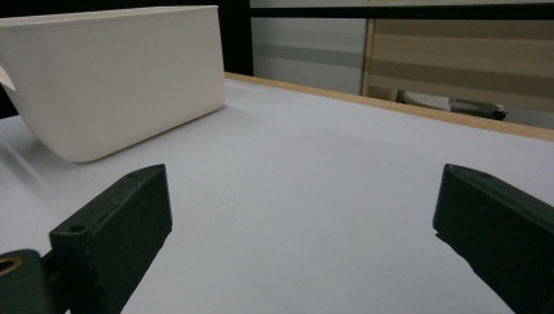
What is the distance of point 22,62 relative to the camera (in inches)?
10.00

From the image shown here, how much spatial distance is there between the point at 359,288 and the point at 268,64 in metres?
1.736

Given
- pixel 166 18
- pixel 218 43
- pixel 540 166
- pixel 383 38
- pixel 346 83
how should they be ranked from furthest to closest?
pixel 346 83, pixel 383 38, pixel 218 43, pixel 166 18, pixel 540 166

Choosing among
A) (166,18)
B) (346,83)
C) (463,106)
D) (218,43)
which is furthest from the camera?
(463,106)

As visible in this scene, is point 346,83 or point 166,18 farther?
point 346,83

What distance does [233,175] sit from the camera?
29.0 cm

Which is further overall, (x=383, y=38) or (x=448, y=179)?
(x=383, y=38)

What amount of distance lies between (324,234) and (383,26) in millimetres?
1406

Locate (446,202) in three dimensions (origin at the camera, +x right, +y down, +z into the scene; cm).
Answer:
(5.2, 1.4, 8.7)

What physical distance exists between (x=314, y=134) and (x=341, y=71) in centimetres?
127.9

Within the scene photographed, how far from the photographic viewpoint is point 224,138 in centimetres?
36.7

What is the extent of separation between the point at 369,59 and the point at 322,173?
1.343 metres

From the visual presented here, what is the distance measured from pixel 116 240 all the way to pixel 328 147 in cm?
28.7

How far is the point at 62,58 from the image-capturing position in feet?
0.876

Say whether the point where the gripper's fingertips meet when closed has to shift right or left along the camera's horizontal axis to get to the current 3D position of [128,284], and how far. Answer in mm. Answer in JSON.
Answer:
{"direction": "left", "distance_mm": 46}

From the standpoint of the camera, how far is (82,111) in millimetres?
296

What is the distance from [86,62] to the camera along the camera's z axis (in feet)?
0.928

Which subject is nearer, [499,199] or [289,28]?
[499,199]

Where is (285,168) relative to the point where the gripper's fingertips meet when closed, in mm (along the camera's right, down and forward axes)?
(1, 3, 186)

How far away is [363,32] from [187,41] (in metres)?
1.247

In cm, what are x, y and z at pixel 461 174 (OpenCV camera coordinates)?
(5.4, 0.5, 8.2)

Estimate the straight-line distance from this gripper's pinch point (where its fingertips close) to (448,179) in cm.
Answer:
5.1

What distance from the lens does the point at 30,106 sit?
291mm

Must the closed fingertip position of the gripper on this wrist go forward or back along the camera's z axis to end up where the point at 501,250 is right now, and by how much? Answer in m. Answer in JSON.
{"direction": "back", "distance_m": 0.043}

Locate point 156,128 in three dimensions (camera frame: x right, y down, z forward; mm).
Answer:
(-156, -38, 369)

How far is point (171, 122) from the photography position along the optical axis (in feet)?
1.262

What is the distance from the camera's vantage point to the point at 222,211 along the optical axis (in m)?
0.244
